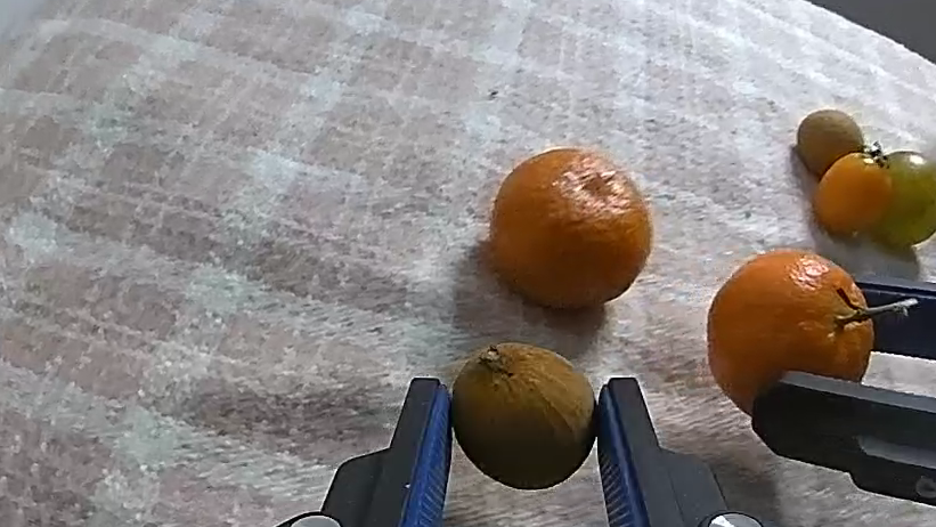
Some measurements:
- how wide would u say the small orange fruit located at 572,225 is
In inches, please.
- 1.5 inches.
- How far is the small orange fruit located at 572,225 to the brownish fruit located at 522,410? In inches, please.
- 2.1 inches.
